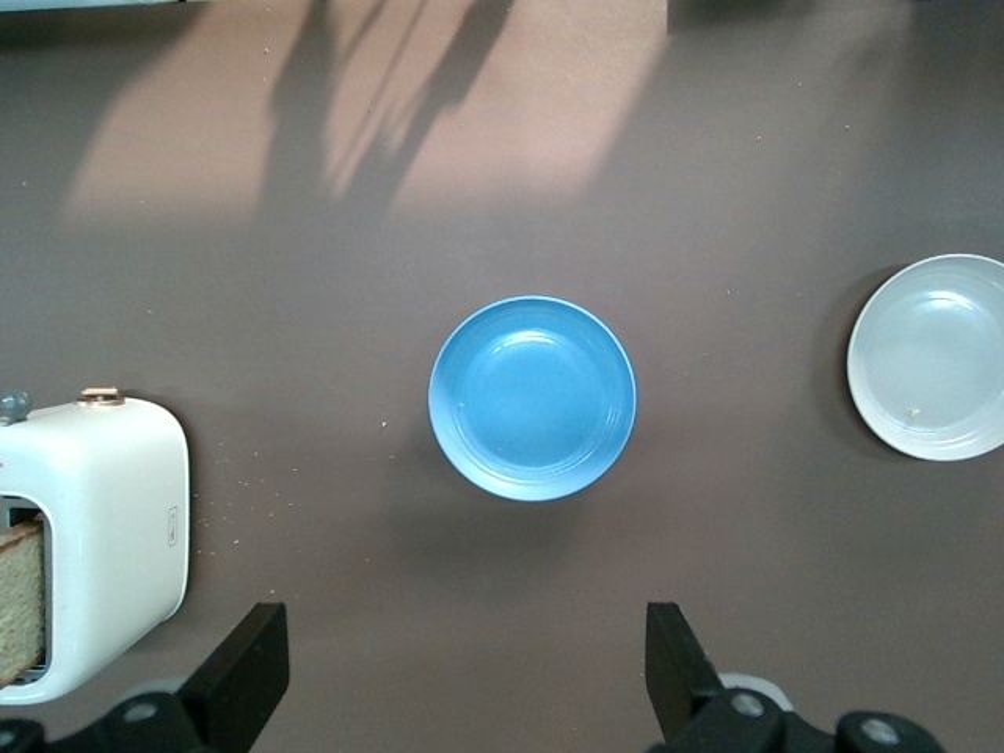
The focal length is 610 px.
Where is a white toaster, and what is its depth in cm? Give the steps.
Position in the image: (99, 461)
Opposite edges: (94, 388), (94, 672)
Apparent size = 672 − 388 = 284 px
Physical size ≈ 24.6 cm
Depth = focal length × physical size / apparent size = 610 × 24.6 / 284 = 52.8 cm
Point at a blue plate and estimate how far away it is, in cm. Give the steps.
Position in the image: (531, 388)
Opposite edges: (440, 445), (624, 353)
Apparent size = √((624 − 440)² + (445 − 353)²) = 206 px
Physical size ≈ 19.8 cm
Depth = focal length × physical size / apparent size = 610 × 19.8 / 206 = 58.6 cm
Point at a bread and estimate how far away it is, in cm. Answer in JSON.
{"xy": [22, 552], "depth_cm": 44.7}
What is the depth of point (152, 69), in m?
0.58
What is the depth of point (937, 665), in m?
0.63
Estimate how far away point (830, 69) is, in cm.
57.6
